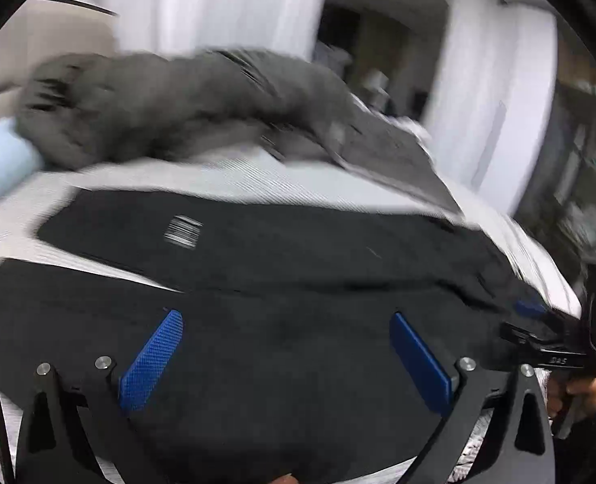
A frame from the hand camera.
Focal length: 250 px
Operator: Report the depth value at the white label seen at (x=183, y=231). Answer in a sentence.
Robot: From the viewpoint of this photo, the white label seen at (x=183, y=231) is 298 millimeters away.
Operator: i need the depth for the surface at (x=244, y=245)
Answer in a sentence.
Robot: The scene depth at the surface at (x=244, y=245) is 304 millimeters.
Operator: Check: the surface at (x=243, y=311) nearer than 400 millimeters to camera?
Robot: yep
Operator: depth from camera for the surface at (x=370, y=328)
Answer in a sentence.
Robot: The distance between the lens and the surface at (x=370, y=328) is 237 millimeters.
Operator: please estimate depth for the surface at (x=271, y=230)
Answer in a sentence.
Robot: The surface at (x=271, y=230) is at a depth of 339 millimeters.
Operator: From where the camera sits, does the surface at (x=85, y=142) lie nearer than the surface at (x=455, y=168)?
Robot: yep
Operator: I need to know: is the surface at (x=133, y=367) over 100 millimeters from the camera?
Robot: nope
